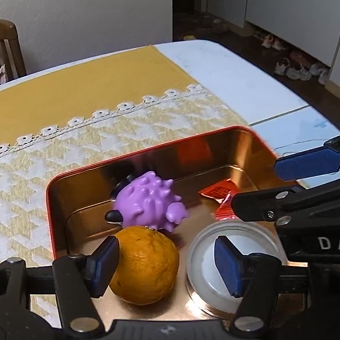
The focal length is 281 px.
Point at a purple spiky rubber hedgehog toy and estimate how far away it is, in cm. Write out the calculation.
Pixel: (149, 201)
Opposite edges: (116, 197), (182, 203)
Size in pixels = sqrt((182 - 116)^2 + (203 - 197)^2) = 66 px
Physical size: about 5.1 cm
Distance = focal length * physical size / size in pixels = 281 * 5.1 / 66 = 21.7 cm
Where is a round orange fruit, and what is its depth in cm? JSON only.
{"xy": [145, 264], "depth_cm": 16.4}
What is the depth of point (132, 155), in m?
0.219
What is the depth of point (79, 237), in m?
0.229
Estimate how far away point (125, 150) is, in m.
0.308
